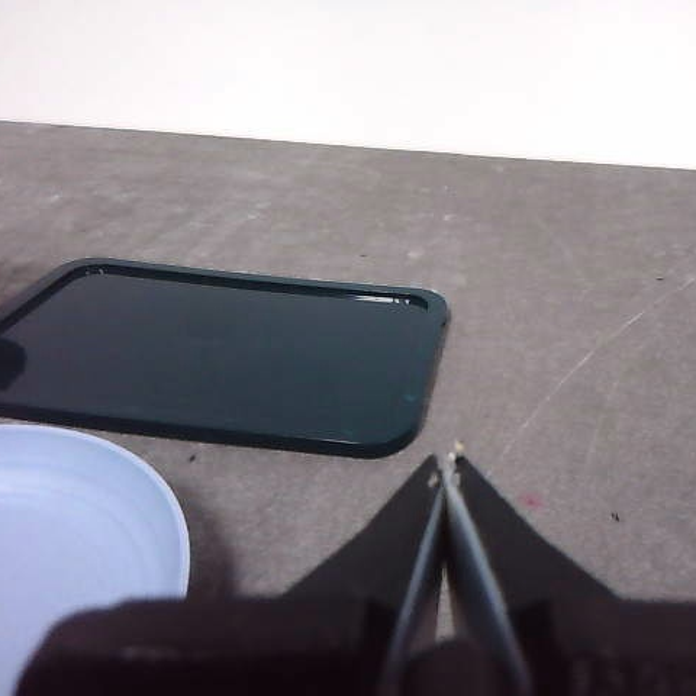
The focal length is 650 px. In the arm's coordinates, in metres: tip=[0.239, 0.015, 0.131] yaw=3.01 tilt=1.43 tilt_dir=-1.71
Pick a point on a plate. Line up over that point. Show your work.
Plate: at (77, 525)
Going straight down, the gripper lands: below the picture
Error right in the picture ≈ -0.145 m
Error up in the picture ≈ 0.109 m
Picture right, in the arm's axes = (cos(yaw), sin(yaw)) = (cos(3.01), sin(3.01)) = (-0.991, 0.131)
Picture up, in the arm's axes = (-sin(yaw), cos(yaw)) = (-0.131, -0.991)
Move = error right × picture right + error up × picture up = -0.145 × (-0.991, 0.131) + 0.109 × (-0.131, -0.991) = (0.129, -0.127) m
New position = tip + move = (0.239, 0.015) + (0.129, -0.127) = (0.368, -0.112) m
Distance to move = √(0.129² + (-0.127)²) = 0.181 m
Lined up to begin with (within 0.02 m)? 0.181 ≥ 0.02, so no
